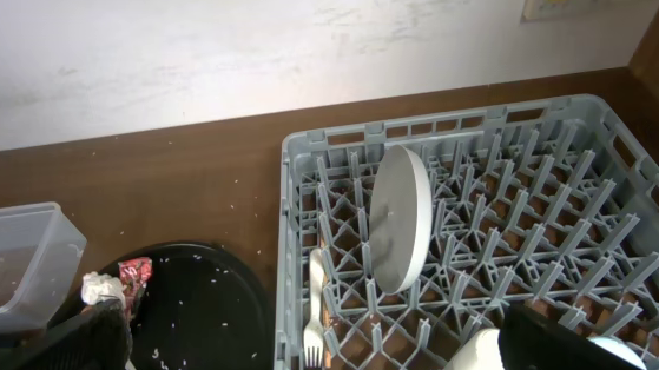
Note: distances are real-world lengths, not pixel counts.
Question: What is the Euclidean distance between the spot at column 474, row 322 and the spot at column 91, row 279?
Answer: about 55.5 centimetres

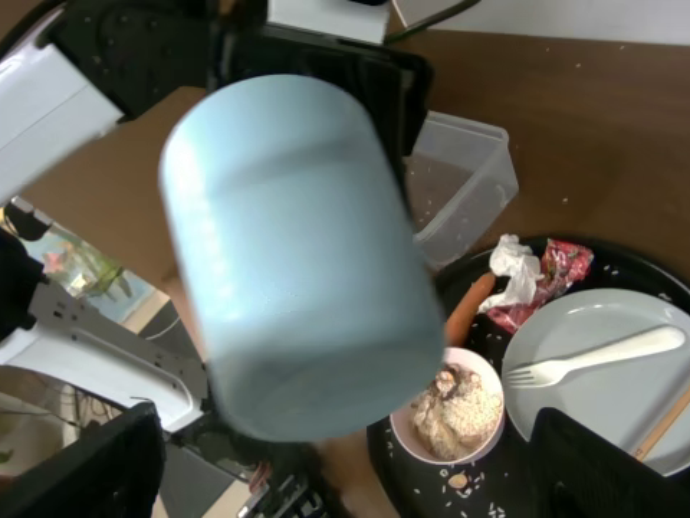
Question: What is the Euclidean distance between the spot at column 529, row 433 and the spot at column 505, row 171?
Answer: about 31.4 centimetres

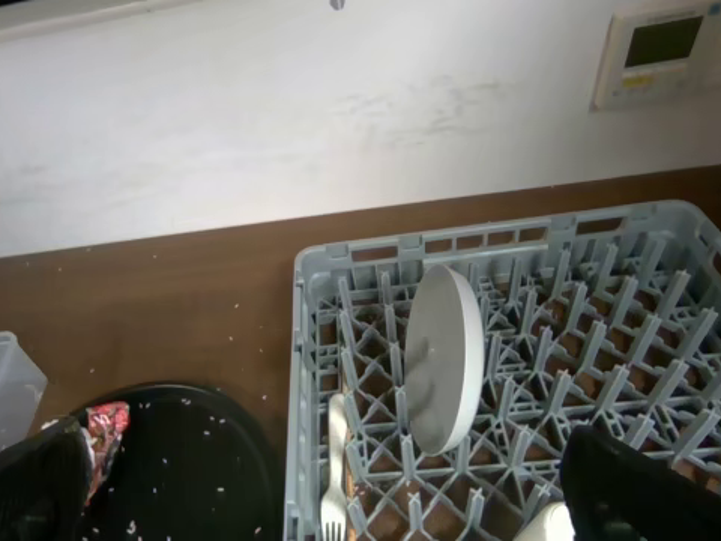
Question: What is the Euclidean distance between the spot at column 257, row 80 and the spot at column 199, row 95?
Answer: about 8.9 centimetres

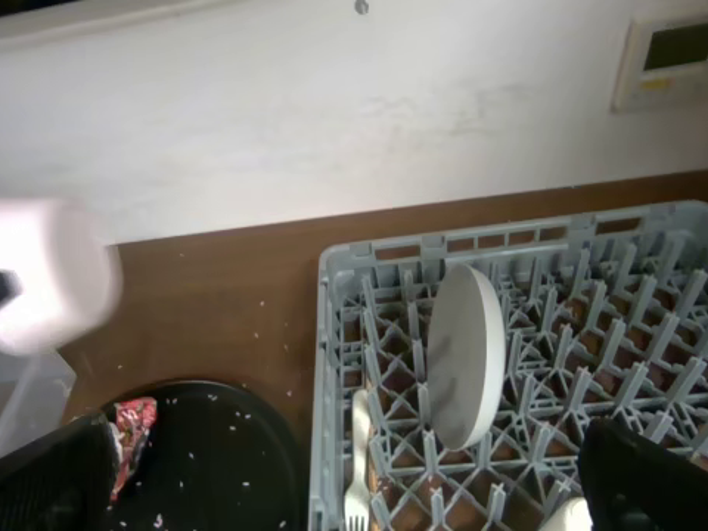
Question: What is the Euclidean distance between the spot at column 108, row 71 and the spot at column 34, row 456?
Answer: about 73.1 centimetres

